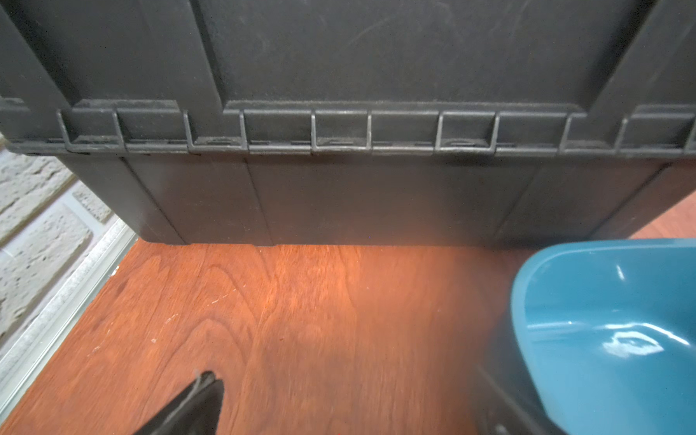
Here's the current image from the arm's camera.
| distance camera to point (454,170) | 138 millimeters |
| point (480,105) depth value | 116 millimeters |
| closer one (point (313,236), point (391,111)) | point (391,111) |
| point (201,74) observed depth | 106 millimeters |
| depth to point (60,37) | 99 millimeters |
| camera range to point (474,19) | 96 millimeters |
| distance between point (474,19) and point (454,170) | 61 millimeters |
